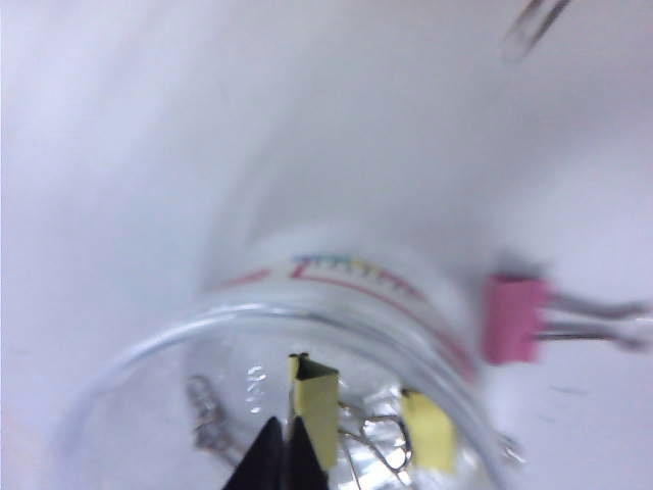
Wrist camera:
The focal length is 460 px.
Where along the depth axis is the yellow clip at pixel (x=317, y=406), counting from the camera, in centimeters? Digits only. 11.8
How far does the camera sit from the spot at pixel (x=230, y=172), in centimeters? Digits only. 14.8
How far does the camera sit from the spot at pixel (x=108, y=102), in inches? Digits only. 5.9
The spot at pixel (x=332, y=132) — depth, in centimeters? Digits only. 14.1
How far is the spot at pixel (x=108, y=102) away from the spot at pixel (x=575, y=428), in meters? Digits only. 0.183
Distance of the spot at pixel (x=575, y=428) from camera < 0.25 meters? Yes
